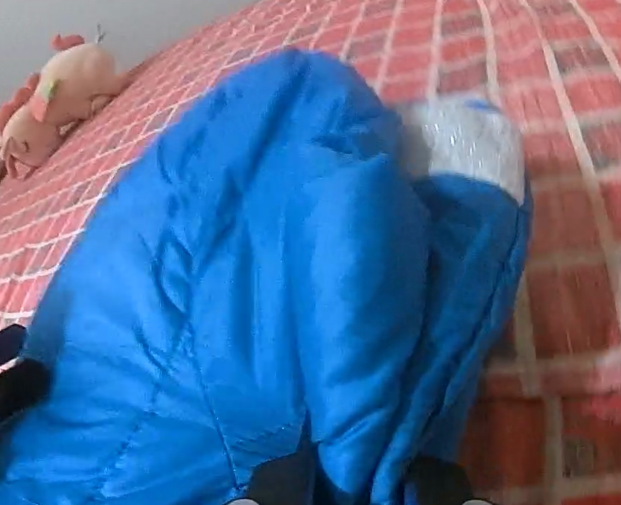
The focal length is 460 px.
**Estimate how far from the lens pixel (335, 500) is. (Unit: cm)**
9 centimeters

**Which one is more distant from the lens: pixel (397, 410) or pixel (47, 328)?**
Pixel (47, 328)

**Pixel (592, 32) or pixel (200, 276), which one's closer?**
Pixel (200, 276)

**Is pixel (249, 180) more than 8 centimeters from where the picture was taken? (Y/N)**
Y

